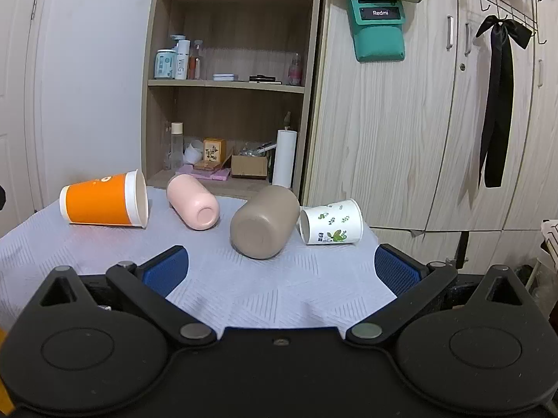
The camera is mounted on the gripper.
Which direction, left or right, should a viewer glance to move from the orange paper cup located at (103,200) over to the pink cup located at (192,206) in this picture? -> right
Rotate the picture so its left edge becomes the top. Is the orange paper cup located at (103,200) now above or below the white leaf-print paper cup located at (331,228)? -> above
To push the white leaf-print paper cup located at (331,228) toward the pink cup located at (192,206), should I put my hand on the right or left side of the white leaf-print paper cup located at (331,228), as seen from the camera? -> right
